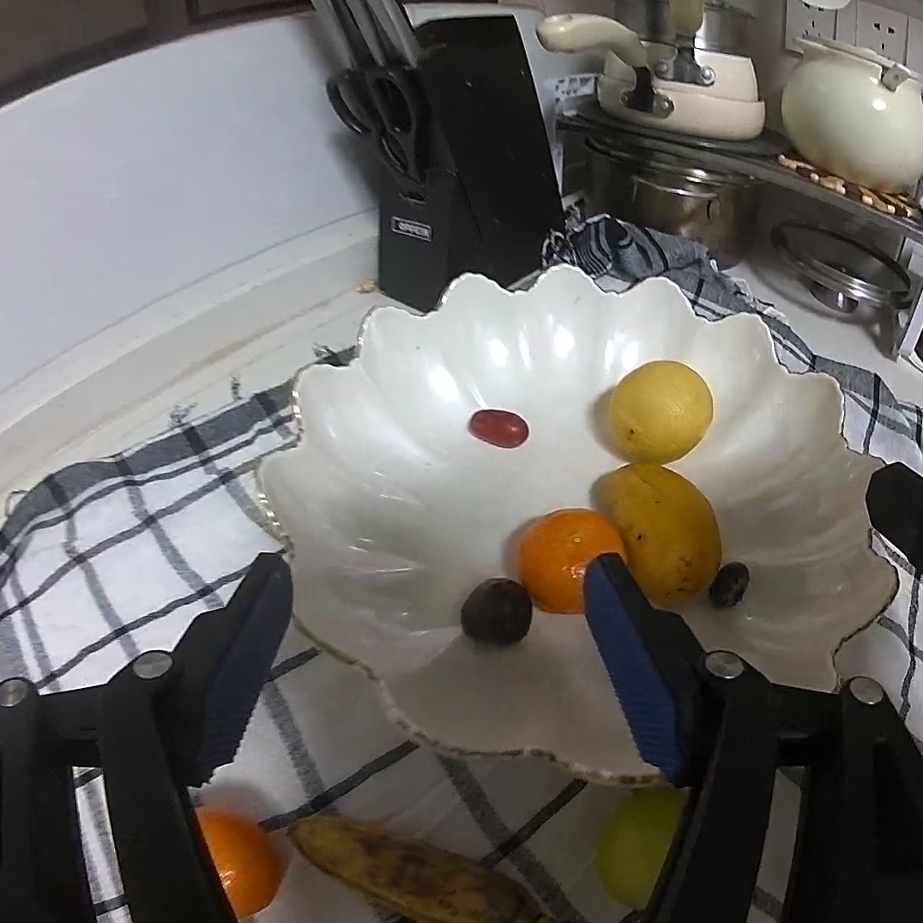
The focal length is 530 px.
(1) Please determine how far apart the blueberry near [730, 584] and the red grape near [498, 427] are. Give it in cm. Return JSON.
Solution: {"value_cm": 14.8}
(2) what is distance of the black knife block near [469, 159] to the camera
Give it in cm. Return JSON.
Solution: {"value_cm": 33.9}
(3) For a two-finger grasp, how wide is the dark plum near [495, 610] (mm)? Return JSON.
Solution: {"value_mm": 29}
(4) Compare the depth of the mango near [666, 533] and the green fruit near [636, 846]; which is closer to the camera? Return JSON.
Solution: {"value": "green fruit"}
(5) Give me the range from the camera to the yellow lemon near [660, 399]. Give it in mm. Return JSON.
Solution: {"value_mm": 248}
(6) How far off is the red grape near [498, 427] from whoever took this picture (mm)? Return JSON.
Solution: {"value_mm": 289}
